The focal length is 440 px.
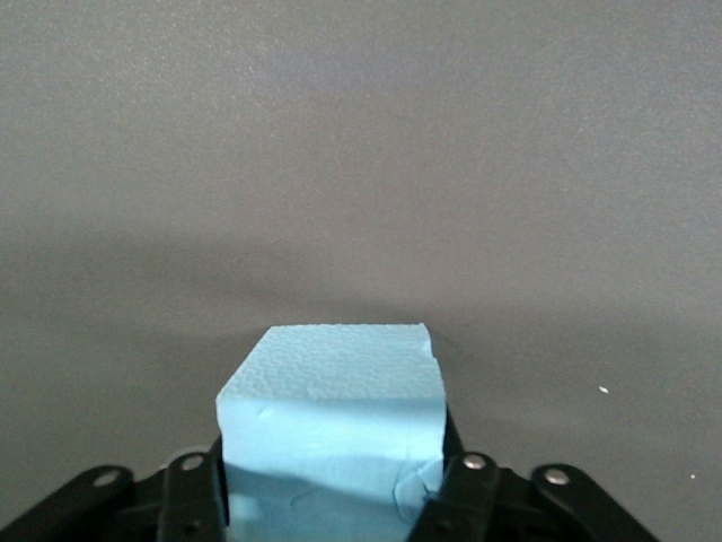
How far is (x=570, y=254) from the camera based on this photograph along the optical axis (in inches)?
6.24

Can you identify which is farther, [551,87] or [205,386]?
[205,386]

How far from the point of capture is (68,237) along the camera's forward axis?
16.2 cm

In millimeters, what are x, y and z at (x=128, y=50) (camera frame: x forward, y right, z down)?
(150, -82, -77)

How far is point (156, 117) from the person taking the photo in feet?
0.505

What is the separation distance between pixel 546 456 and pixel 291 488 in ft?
0.363

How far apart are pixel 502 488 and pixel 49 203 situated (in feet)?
0.585

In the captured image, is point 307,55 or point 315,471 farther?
point 307,55

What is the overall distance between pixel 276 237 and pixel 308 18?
0.076 metres

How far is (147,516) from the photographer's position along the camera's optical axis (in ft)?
0.341

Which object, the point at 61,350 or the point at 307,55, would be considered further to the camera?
the point at 61,350

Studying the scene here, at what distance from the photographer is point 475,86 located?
0.150m

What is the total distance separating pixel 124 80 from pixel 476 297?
0.485ft

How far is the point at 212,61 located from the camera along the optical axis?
0.150 metres

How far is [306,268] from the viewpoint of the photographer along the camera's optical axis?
0.162 m

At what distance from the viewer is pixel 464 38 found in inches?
5.79

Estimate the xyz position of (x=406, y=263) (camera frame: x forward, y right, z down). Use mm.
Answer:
(161, 16, -3)

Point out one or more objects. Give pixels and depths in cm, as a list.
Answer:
- blue block (333,434): 11.1 cm
